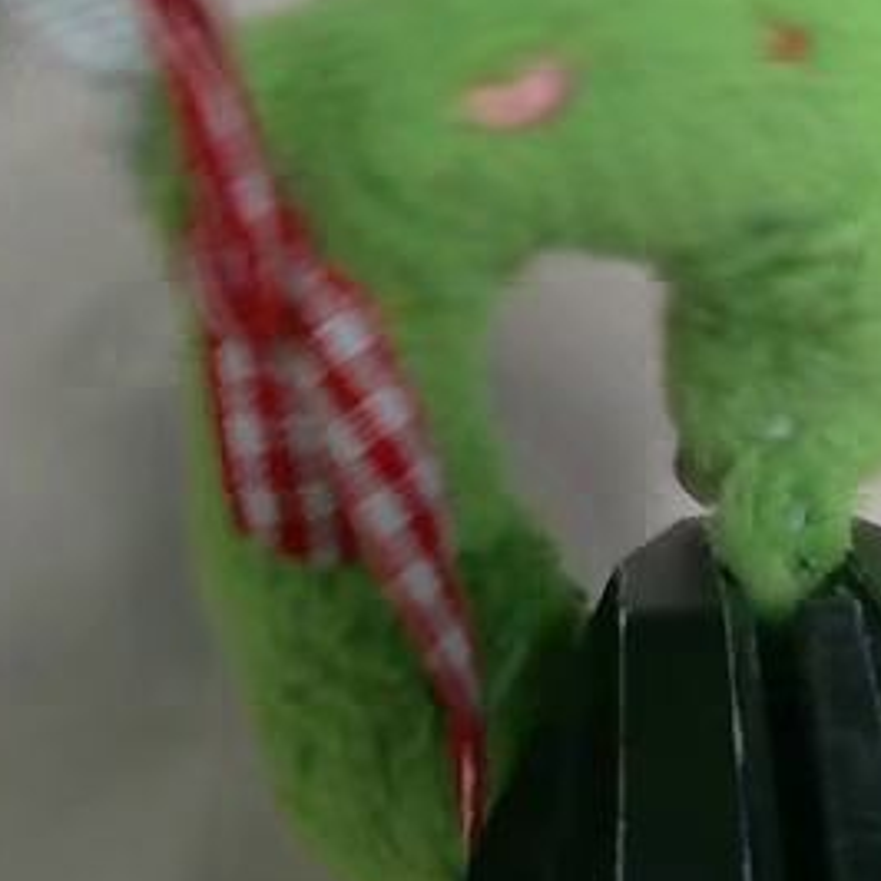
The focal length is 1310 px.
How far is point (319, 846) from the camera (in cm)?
9.0
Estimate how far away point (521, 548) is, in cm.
8.7
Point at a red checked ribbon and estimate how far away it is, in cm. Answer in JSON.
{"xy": [326, 455], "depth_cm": 8.1}
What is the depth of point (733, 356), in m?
0.086
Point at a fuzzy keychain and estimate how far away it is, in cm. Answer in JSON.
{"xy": [707, 74], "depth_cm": 7.9}
